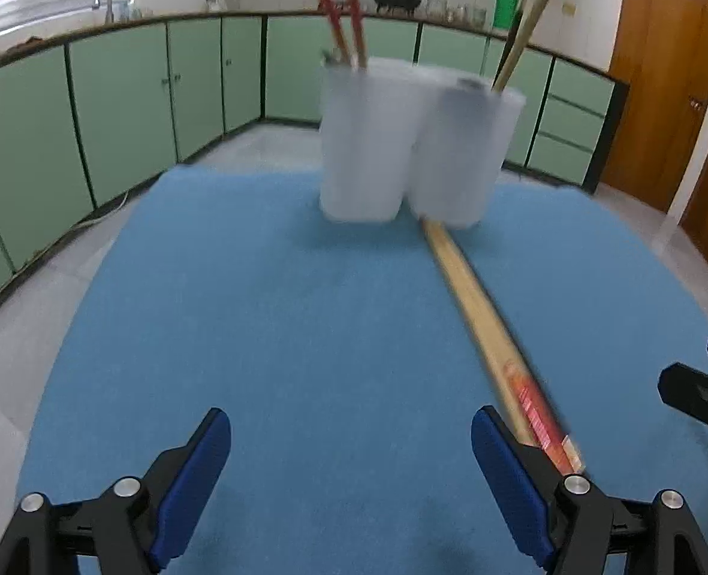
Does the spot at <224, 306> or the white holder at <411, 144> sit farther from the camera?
white holder at <411, 144>
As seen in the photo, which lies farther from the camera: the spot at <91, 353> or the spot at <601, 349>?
spot at <601, 349>
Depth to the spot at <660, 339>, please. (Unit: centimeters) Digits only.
22.2
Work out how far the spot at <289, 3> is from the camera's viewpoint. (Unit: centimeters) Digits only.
200.2
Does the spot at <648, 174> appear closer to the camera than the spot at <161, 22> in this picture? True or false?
false
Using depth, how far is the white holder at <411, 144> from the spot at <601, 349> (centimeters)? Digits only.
19.6
